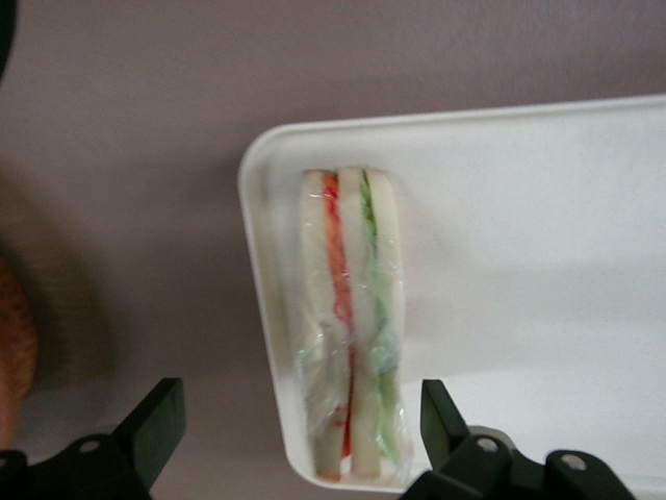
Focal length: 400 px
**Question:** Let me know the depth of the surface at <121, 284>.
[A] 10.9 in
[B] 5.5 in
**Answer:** [A] 10.9 in

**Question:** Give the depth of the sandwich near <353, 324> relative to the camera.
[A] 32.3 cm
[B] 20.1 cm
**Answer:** [B] 20.1 cm

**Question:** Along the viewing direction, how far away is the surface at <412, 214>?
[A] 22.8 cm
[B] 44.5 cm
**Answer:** [A] 22.8 cm

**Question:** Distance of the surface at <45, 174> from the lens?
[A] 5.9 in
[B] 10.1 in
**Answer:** [B] 10.1 in

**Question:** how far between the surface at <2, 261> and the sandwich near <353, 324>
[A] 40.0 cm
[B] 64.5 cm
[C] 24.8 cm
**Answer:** [C] 24.8 cm

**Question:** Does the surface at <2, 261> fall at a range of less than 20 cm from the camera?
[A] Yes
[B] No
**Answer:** [B] No

